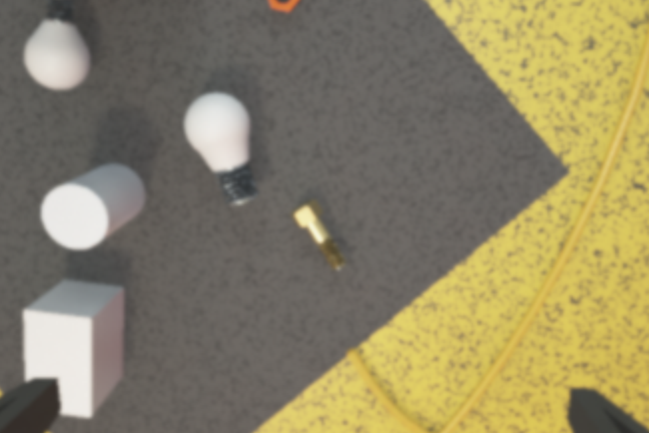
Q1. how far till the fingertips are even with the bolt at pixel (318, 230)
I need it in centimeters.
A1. 20 cm forward.

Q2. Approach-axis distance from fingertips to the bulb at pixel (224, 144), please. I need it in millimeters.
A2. About 185 mm.

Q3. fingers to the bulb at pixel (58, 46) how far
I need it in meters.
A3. About 0.23 m.

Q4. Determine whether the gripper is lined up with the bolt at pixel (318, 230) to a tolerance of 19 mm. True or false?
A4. false

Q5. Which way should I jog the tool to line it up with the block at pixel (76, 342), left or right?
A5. That's left.

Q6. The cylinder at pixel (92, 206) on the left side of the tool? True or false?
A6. true

